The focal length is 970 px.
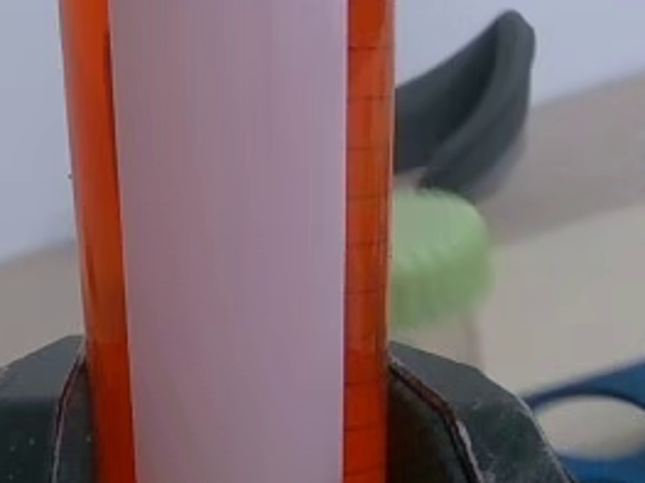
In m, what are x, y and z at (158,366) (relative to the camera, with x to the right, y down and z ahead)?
(-0.014, 0.011, 0.083)

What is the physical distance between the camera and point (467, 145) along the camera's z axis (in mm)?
531

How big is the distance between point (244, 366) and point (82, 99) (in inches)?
1.07

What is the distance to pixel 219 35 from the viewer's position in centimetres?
7.8

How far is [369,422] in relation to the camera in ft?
0.29

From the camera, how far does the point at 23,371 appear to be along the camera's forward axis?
90 mm

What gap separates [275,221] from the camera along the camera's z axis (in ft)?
0.27

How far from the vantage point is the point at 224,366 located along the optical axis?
0.08 meters

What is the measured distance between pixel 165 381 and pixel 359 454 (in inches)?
0.75

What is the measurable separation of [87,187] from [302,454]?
30mm

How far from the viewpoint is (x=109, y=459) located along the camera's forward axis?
3.52 inches

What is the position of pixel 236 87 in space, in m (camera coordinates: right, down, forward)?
(-0.007, -0.012, 0.078)

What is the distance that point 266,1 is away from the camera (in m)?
0.08

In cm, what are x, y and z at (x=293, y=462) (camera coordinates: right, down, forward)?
(-0.3, 1.9, 8.4)

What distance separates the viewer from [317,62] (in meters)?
0.08
